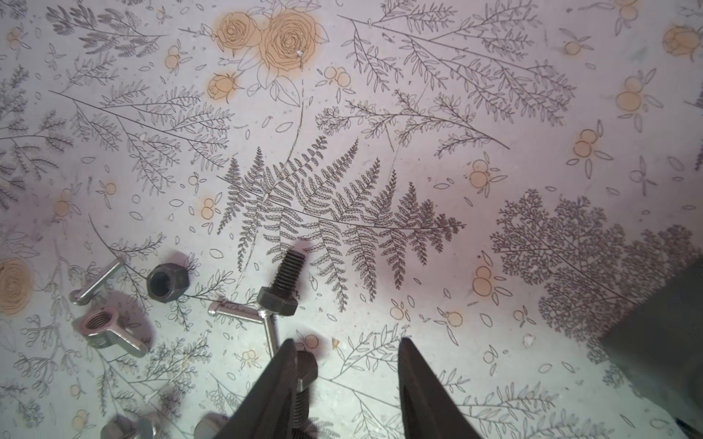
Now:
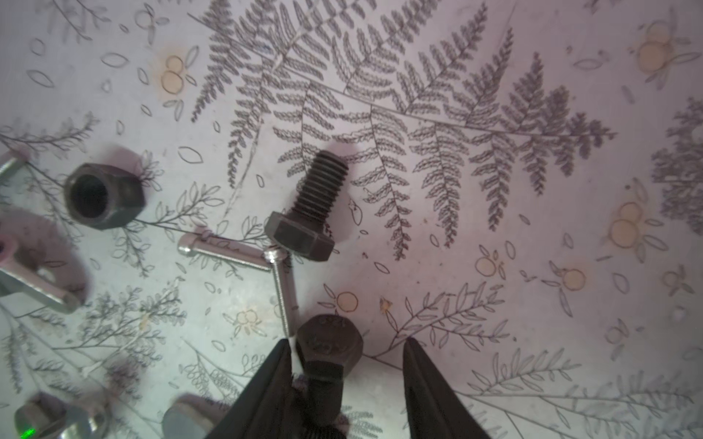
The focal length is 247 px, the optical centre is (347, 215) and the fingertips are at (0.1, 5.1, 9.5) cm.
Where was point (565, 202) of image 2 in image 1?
[441, 269]
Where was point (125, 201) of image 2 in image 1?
[179, 285]
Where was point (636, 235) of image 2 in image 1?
[490, 287]
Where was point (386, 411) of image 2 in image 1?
[341, 420]
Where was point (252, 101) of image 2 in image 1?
[251, 220]
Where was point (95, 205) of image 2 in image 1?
[163, 289]
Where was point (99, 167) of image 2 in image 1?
[166, 266]
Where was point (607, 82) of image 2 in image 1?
[455, 195]
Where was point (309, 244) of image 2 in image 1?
[279, 306]
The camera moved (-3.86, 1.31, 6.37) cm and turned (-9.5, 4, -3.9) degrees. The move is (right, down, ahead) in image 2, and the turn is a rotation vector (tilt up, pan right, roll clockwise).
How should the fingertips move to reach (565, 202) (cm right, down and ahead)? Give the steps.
Match in image 1: (441, 269)
Lens distortion: small
Without the rotation = (441, 269) rotated by (9.5, -4, 3.9) degrees = (417, 232)
Disparity in x = 417 - 565 = -148 px
Pixels from centre = 417 - 347 = 70 px
Depth = (focal length * move right - pixels from centre * move ahead) / disparity = (247 * (-3.86) - 70 * 6.37) / (-148) = (-953.42 - 445.9) / (-148) = -1399.32 / (-148) = 9.5 cm
Right of the camera = (x - centre x) * depth / focal length = (565 - 347) * 9.5 / 247 = 8.4 cm
Down from the camera = (y - centre y) * depth / focal length = (202 - 215) * 9.5 / 247 = -0.5 cm
Offset = (right, down, depth) - fingertips = (8.4, -0.5, 9.5) - (0.1, 5.1, 9.5) = (8.3, -5.6, 0.0) cm
If I closed now, would that point be between the fingertips? no
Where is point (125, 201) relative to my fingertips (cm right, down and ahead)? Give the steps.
Match in image 1: (179, 285)
Lens distortion: small, but non-square pixels can throw off triangulation
Estimated depth ~ 9.3 cm
Right of the camera = (x - centre x) * depth / focal length = (125 - 347) * 9.3 / 247 = -8.4 cm
Down from the camera = (y - centre y) * depth / focal length = (201 - 215) * 9.3 / 247 = -0.5 cm
Offset = (right, down, depth) - fingertips = (-8.4, -0.5, 9.3) - (0.1, 5.1, 9.5) = (-8.5, -5.6, -0.2) cm
If I closed now, would that point be between the fingertips? no
